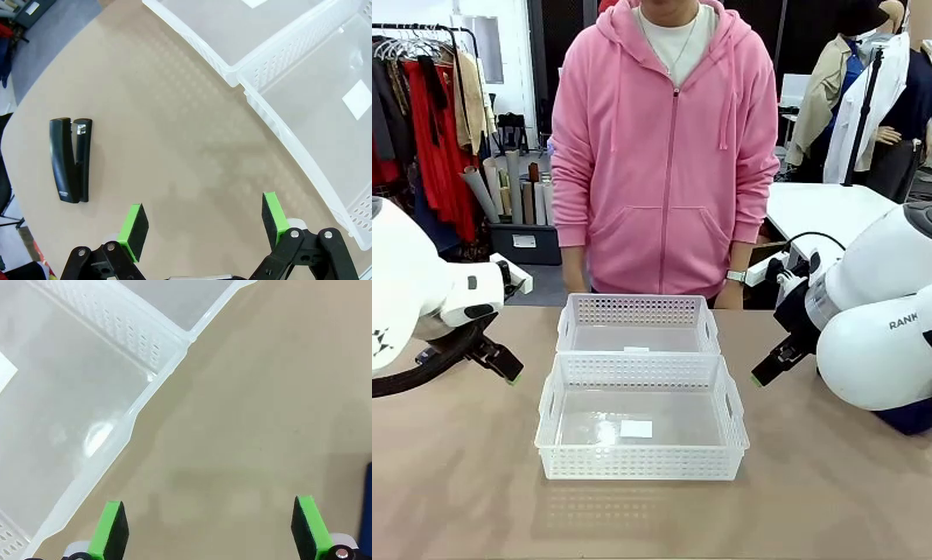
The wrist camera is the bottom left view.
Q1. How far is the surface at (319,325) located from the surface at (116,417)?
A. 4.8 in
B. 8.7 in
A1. B

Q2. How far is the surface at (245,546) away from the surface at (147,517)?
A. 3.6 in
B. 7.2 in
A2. A

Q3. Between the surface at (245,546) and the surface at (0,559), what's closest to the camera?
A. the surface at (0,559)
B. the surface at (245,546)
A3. A

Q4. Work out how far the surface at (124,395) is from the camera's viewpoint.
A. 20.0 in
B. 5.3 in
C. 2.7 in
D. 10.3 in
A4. D

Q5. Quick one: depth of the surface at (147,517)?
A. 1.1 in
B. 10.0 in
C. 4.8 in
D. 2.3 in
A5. B

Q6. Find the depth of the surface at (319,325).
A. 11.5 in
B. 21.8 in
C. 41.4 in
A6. A

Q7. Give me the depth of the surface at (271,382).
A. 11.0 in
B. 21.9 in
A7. A

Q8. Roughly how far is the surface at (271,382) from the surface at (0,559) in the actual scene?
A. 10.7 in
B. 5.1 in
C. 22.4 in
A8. A

